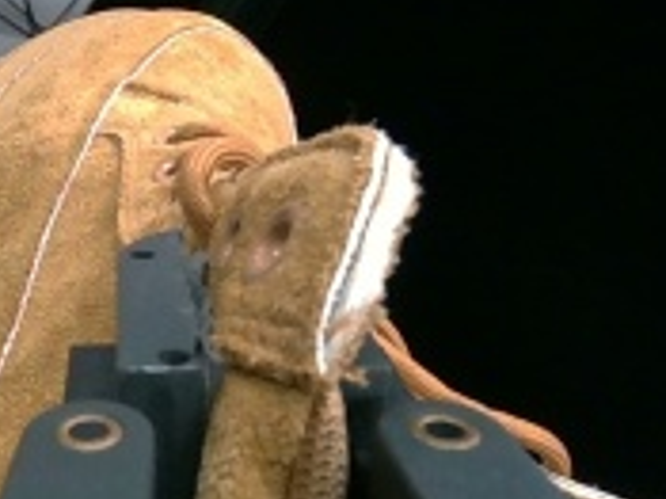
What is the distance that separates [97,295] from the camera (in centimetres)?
12.7

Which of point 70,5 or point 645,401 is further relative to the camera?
point 70,5

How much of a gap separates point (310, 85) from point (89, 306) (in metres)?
1.136

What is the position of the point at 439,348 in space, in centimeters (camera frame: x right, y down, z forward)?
(13.6, 13.3, 117.4)

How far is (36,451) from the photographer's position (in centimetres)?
6.6

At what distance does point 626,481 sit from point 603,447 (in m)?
0.045

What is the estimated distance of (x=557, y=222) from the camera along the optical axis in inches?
42.99

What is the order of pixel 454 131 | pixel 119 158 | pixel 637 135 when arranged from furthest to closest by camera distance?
pixel 454 131 → pixel 637 135 → pixel 119 158

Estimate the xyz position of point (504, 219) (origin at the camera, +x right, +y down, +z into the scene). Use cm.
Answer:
(20.9, -3.9, 112.3)

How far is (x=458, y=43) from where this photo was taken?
1129mm

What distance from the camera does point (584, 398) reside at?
109.7 centimetres

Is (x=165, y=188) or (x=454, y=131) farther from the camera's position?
(x=454, y=131)

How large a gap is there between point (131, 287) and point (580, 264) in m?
1.039

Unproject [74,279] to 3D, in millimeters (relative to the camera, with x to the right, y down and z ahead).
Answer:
(-42, 5, 129)

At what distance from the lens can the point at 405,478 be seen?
0.069m

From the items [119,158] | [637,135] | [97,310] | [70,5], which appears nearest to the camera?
[97,310]

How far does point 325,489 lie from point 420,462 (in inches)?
0.51

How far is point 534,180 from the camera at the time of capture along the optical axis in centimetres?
110.0

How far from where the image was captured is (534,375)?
112.1 cm

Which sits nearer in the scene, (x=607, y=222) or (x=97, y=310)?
(x=97, y=310)

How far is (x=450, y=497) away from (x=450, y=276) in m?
1.102

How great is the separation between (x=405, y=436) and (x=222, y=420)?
19 millimetres

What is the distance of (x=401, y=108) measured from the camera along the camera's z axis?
1.175m
